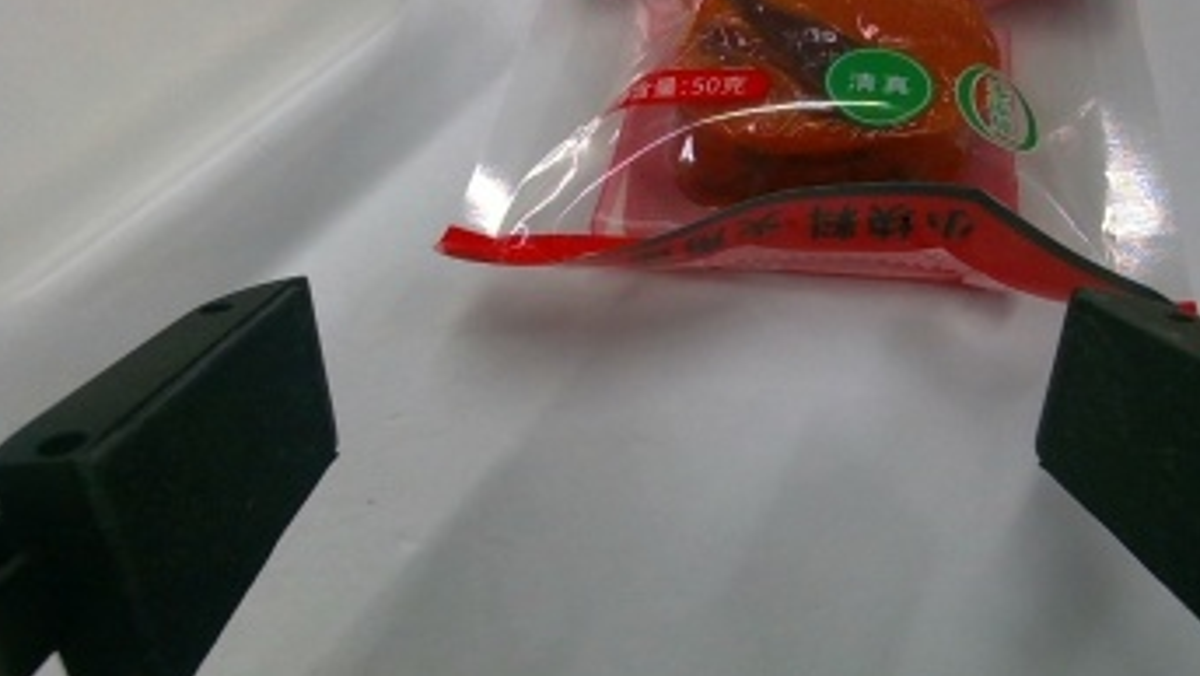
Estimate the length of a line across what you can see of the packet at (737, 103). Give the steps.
Physical span ≈ 13.0 cm
Opposite edges: (509, 103), (1152, 103)
Span in pixels = 1152 - 509 = 643 px
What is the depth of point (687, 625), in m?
0.112
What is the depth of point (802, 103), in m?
0.124
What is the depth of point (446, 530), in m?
0.123
